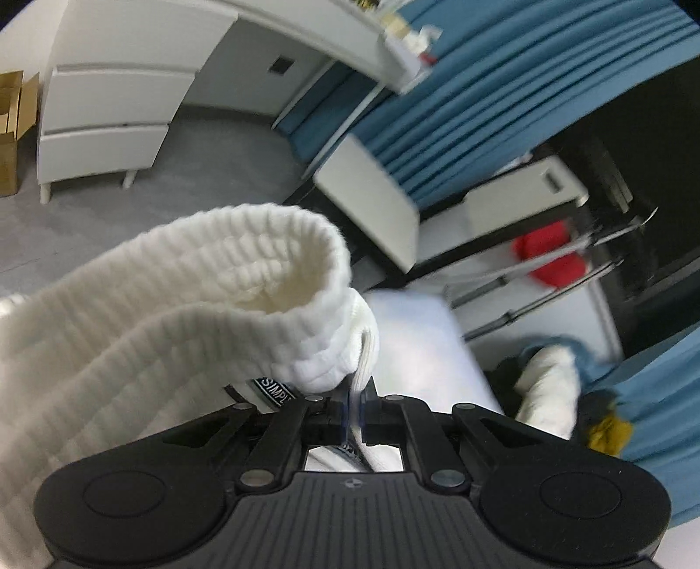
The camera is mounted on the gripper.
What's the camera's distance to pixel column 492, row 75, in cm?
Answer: 106 cm from the camera.
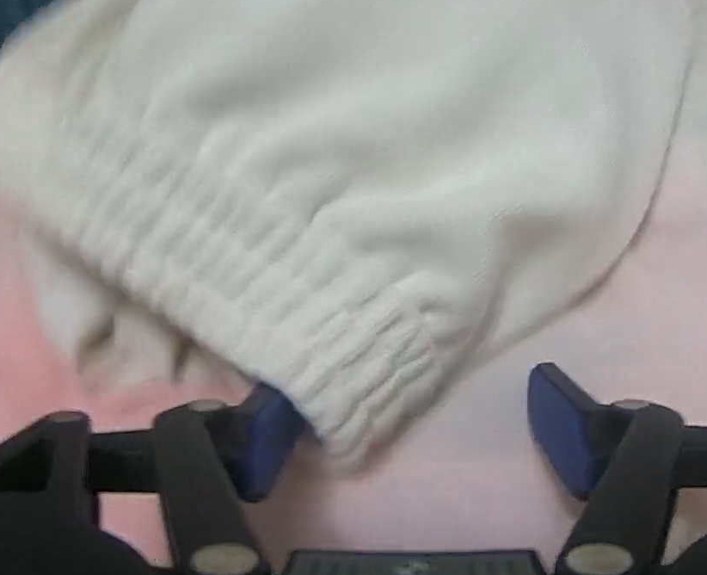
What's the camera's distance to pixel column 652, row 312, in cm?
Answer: 17 cm from the camera.
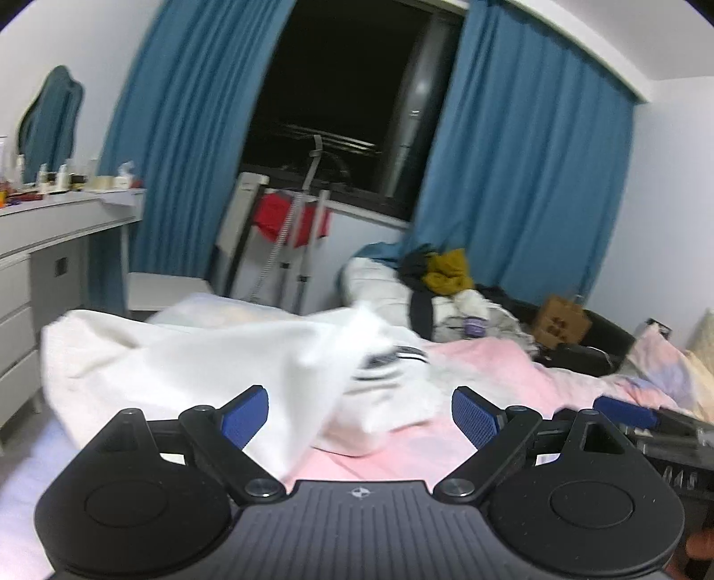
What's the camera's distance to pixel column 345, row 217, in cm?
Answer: 181 cm from the camera.
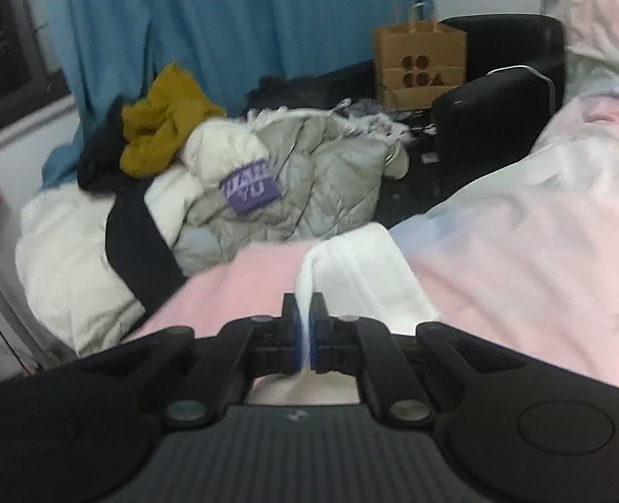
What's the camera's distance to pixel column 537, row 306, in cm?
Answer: 21 cm from the camera.
